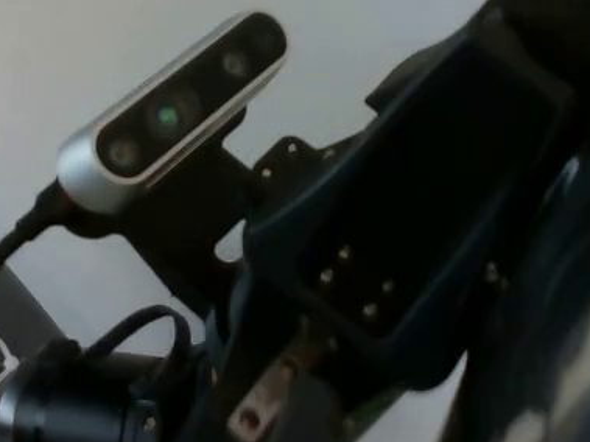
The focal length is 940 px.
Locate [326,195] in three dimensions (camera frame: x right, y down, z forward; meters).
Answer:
(0.006, -0.005, 0.190)

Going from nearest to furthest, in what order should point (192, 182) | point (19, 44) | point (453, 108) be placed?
point (453, 108) < point (192, 182) < point (19, 44)

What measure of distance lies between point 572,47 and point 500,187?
0.100 feet

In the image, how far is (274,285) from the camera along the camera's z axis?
200 millimetres

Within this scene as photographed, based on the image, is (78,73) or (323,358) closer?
(323,358)

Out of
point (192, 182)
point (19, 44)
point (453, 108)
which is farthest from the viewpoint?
point (19, 44)

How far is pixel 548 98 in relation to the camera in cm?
17.9

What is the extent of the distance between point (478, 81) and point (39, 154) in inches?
30.01

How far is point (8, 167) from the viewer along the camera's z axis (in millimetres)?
892

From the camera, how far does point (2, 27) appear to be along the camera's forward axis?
2.799 feet

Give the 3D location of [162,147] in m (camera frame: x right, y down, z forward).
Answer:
(-0.034, -0.019, 0.238)

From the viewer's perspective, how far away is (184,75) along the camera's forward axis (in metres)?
0.249

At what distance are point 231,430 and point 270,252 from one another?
0.133 ft

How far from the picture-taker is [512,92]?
0.179m

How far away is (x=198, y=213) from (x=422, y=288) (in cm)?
6.8

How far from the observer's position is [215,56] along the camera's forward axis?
257 mm

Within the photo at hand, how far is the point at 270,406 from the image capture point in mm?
207

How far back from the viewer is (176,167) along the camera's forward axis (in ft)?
0.781

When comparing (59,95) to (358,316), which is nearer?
(358,316)

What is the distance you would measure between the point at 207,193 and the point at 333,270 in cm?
5.5

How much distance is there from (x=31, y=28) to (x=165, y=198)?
2.202ft

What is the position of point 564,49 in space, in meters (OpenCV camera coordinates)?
(0.052, -0.033, 0.186)
